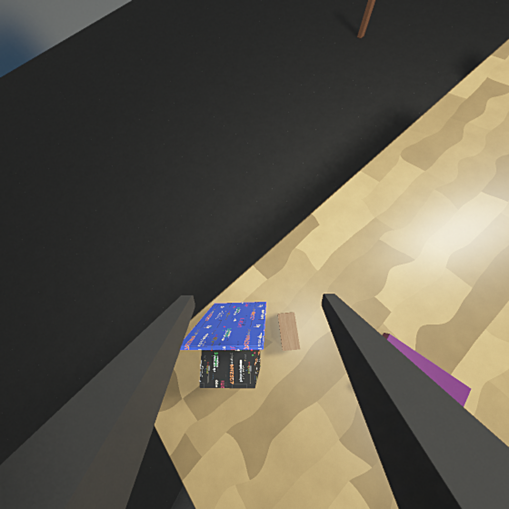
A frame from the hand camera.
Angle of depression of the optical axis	72 deg
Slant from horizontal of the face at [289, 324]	0 deg
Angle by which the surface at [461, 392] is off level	0 deg
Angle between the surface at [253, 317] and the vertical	23 deg
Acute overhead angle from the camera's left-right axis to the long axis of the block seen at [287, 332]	84 deg
